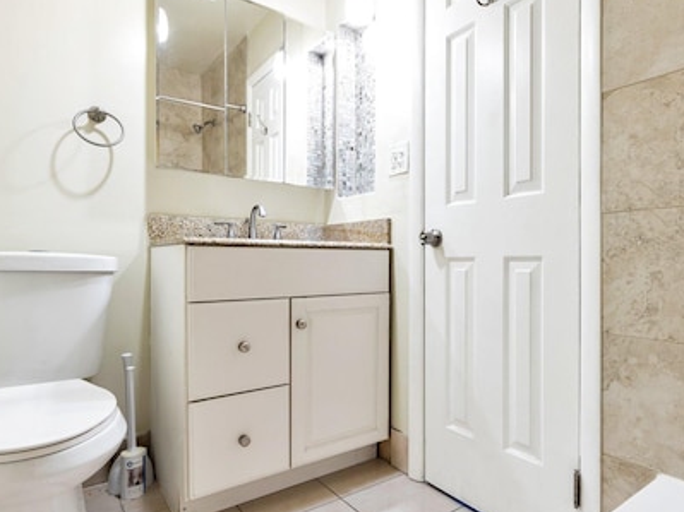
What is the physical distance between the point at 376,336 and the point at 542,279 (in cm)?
70

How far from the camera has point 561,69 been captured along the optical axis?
3.60 feet

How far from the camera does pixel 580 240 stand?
104 cm

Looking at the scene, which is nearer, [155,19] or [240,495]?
[240,495]

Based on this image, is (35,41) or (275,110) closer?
(35,41)

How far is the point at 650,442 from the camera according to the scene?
2.83ft

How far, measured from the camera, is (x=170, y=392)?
4.77 ft

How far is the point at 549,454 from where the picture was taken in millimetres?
1125

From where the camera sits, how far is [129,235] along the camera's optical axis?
5.66ft

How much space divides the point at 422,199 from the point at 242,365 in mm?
812

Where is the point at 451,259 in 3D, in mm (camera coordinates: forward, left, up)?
(1450, -374, -12)

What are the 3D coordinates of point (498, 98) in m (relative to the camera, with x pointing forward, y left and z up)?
(1.29, -0.47, 0.47)

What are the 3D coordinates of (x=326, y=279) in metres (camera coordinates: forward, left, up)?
(1.55, 0.04, -0.08)

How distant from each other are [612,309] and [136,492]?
1556mm

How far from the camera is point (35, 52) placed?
1.60 m

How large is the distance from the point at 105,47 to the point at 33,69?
241 millimetres

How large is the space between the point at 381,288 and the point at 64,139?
1208 millimetres

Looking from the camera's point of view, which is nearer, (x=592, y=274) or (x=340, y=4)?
(x=592, y=274)

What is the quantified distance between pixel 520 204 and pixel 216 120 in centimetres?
127

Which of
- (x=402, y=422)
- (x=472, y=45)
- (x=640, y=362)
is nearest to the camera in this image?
(x=640, y=362)

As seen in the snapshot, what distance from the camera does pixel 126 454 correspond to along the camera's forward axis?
1555mm

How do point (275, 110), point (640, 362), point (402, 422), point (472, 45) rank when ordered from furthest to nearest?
point (275, 110) > point (402, 422) > point (472, 45) > point (640, 362)

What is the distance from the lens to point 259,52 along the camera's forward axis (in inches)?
77.5
